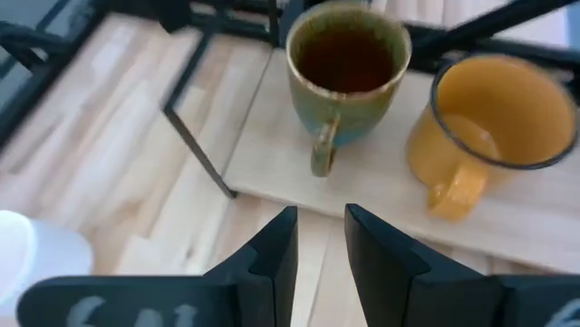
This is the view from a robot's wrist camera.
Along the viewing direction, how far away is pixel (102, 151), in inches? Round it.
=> 15
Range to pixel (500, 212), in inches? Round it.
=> 11
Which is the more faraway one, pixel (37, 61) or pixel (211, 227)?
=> pixel (37, 61)
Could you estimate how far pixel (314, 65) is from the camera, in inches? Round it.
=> 11
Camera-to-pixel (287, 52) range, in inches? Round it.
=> 9
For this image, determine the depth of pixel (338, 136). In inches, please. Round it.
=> 10
